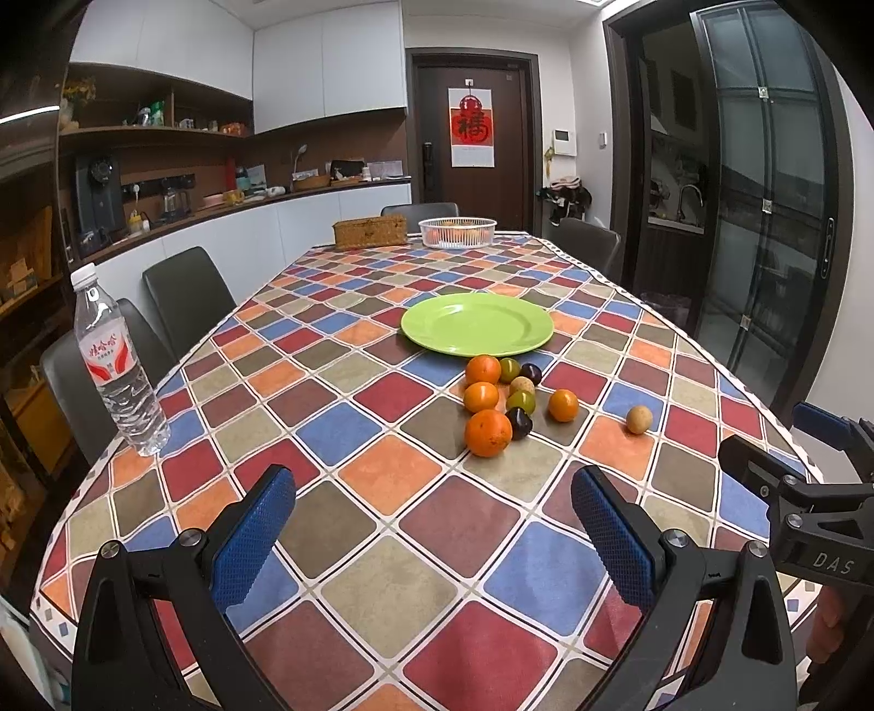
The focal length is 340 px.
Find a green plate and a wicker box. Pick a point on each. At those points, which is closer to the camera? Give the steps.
Green plate: at (456, 324), depth ~ 49.9 cm
Wicker box: at (387, 231), depth ~ 106.7 cm
Depths: 49.9 < 106.7
Answer: green plate
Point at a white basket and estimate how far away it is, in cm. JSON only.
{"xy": [441, 233], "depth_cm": 99.6}
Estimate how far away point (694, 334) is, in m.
1.264
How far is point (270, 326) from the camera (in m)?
0.559
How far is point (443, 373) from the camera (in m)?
0.397
